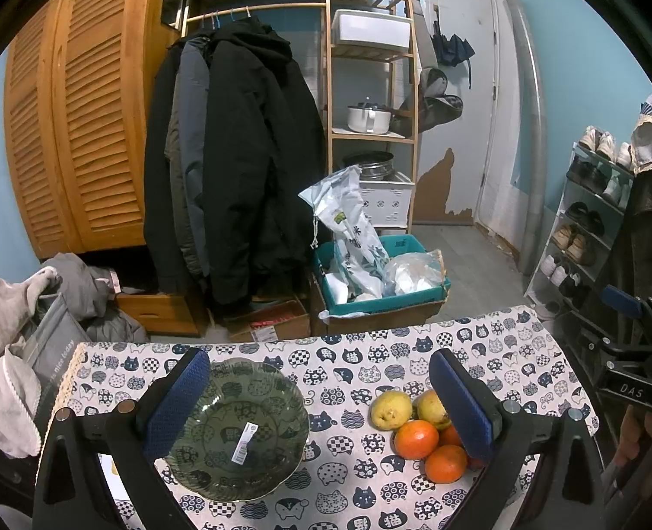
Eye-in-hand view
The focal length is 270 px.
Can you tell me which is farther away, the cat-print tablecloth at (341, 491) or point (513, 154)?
point (513, 154)
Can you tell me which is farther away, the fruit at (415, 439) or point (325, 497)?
fruit at (415, 439)
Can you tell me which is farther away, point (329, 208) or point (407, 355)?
point (329, 208)
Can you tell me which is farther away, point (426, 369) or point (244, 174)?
point (244, 174)
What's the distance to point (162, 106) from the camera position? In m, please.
0.478
